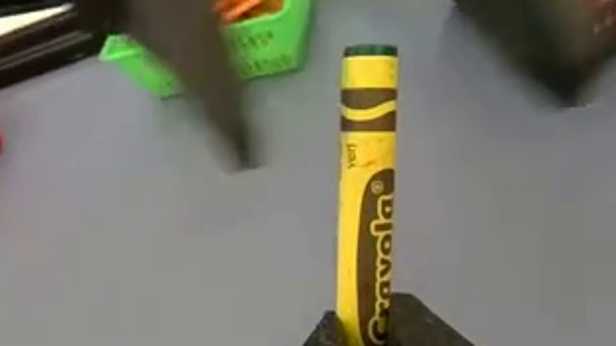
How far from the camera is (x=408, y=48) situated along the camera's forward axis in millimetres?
449

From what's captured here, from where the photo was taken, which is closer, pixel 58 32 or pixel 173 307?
pixel 173 307

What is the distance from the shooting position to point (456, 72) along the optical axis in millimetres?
417

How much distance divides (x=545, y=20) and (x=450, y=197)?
0.806 ft

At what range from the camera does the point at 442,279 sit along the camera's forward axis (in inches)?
12.63

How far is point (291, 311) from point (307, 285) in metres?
0.02

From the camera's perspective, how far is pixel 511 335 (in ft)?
0.95

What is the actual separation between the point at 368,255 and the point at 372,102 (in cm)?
2.2

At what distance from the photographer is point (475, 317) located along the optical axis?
0.30 metres

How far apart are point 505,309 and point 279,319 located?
0.11 meters

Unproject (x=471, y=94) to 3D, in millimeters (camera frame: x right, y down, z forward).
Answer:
(99, -47, 401)

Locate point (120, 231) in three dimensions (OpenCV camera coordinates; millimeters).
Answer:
(-127, 40, 427)

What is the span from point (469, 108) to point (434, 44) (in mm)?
70

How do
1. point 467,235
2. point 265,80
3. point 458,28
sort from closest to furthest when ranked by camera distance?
point 467,235, point 458,28, point 265,80

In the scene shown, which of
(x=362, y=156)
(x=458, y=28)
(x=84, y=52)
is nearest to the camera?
(x=362, y=156)

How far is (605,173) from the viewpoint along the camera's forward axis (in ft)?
1.08

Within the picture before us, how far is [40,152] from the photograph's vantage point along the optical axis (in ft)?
1.74

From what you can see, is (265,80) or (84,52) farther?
(84,52)

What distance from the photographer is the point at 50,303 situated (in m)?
0.40

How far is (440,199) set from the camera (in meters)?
0.35

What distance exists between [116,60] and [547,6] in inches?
16.29

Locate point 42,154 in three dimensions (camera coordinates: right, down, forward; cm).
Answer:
(-22.1, -1.5, 52.6)

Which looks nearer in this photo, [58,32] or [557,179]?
[557,179]
